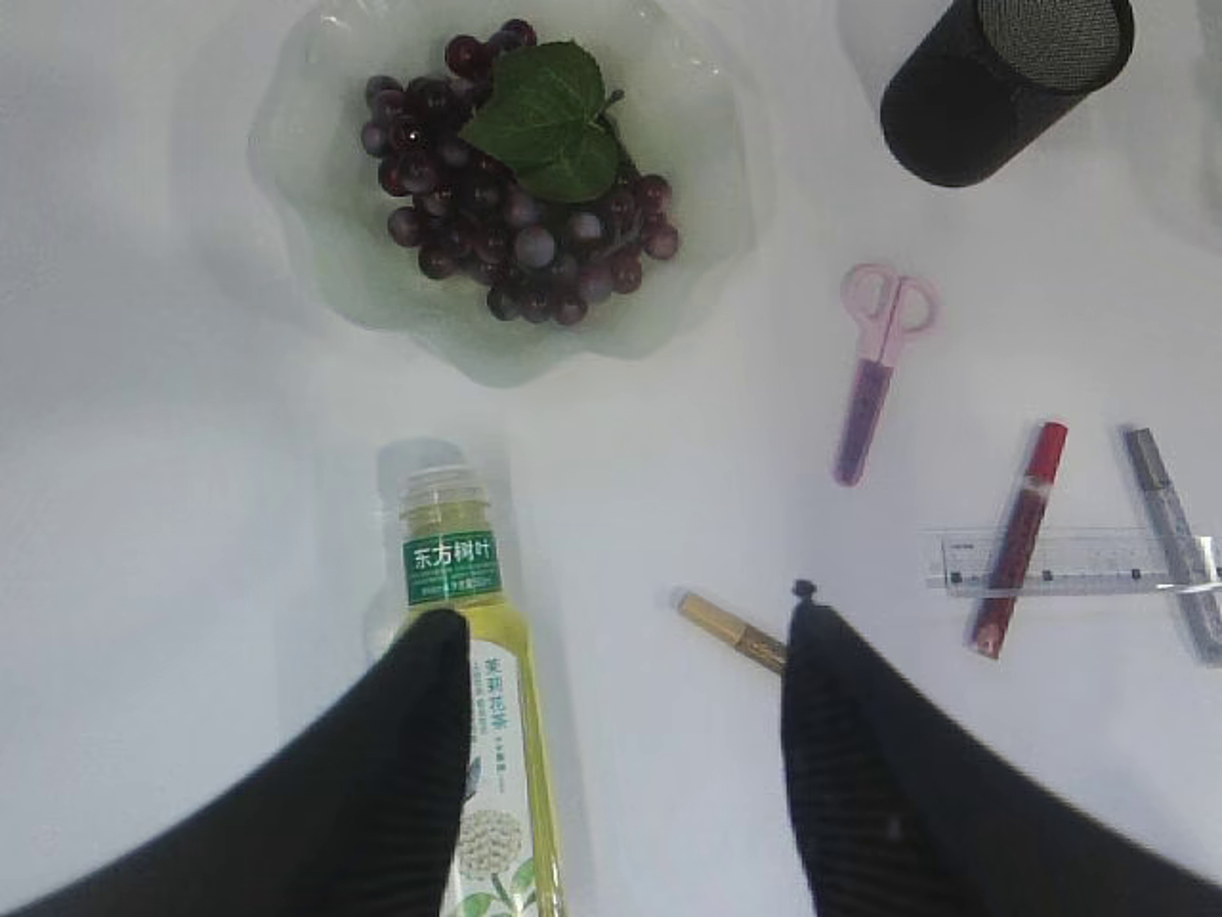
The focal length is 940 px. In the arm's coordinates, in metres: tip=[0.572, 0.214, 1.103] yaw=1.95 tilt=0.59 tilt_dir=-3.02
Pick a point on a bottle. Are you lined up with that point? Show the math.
Bottle: pixel (506, 864)
Going straight down, the gripper lands at: (504, 632)
Error right in the image ~ 0.003 m
Error up in the image ~ -0.089 m
Image right, in the arm's axes = (cos(yaw), sin(yaw)) = (cos(1.95), sin(1.95)) = (-0.370, 0.929)
Image up, in the arm's axes = (-sin(yaw), cos(yaw)) = (-0.929, -0.370)
Move = error right * image right + error up * image up = 0.003 * (-0.370, 0.929) + (-0.089) * (-0.929, -0.370) = (0.082, 0.036) m
New position = tip + move = (0.572, 0.214) + (0.082, 0.036) = (0.654, 0.250) m
Length of the move = sqrt(0.082**2 + 0.036**2) = 0.090 m
Lined up (within 0.02 m)? 0.090 >= 0.02, so no
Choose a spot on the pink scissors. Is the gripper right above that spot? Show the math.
Pink scissors: pixel (892, 306)
Going straight down, the gripper lands at: (504, 632)
Error right in the image ~ 0.208 m
Error up in the image ~ 0.174 m
Image right, in the arm's axes = (cos(yaw), sin(yaw)) = (cos(1.95), sin(1.95)) = (-0.370, 0.929)
Image up, in the arm's axes = (-sin(yaw), cos(yaw)) = (-0.929, -0.370)
Move = error right * image right + error up * image up = 0.208 * (-0.370, 0.929) + 0.174 * (-0.929, -0.370) = (-0.239, 0.129) m
New position = tip + move = (0.572, 0.214) + (-0.239, 0.129) = (0.333, 0.343) m
Length of the move = sqrt((-0.239)**2 + 0.129**2) = 0.272 m
Lined up (within 0.02 m)? 0.272 >= 0.02, so no
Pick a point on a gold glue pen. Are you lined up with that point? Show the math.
Gold glue pen: pixel (760, 648)
Going straight down, the gripper lands at: (504, 632)
Error right in the image ~ 0.126 m
Error up in the image ~ -0.007 m
Image right, in the arm's axes = (cos(yaw), sin(yaw)) = (cos(1.95), sin(1.95)) = (-0.370, 0.929)
Image up, in the arm's axes = (-sin(yaw), cos(yaw)) = (-0.929, -0.370)
Move = error right * image right + error up * image up = 0.126 * (-0.370, 0.929) + (-0.007) * (-0.929, -0.370) = (-0.040, 0.120) m
New position = tip + move = (0.572, 0.214) + (-0.040, 0.120) = (0.532, 0.334) m
Length of the move = sqrt((-0.040)**2 + 0.120**2) = 0.126 m
Lined up (within 0.02 m)? 0.126 >= 0.02, so no
